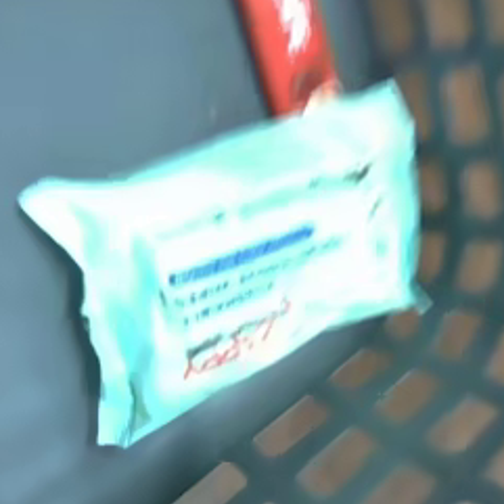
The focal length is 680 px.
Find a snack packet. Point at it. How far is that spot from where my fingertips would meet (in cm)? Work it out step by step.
Where the fingertips would meet: at (308, 411), depth ≈ 9.5 cm
Snack packet: at (241, 249), depth ≈ 21.4 cm
Ahead = object depth - fingertip depth = 21.4 - 9.5 = 11.9 cm
Right of the fingertips ≈ -2.2 cm
Down from the fingertips ≈ -0.9 cm
Total distance = √(ahead² + right² + down²) = √(11.9² + (-2.2)² + (-0.9)²) = 12.1 cm
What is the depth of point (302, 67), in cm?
24.3
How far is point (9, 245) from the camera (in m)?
0.191
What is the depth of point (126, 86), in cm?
20.9
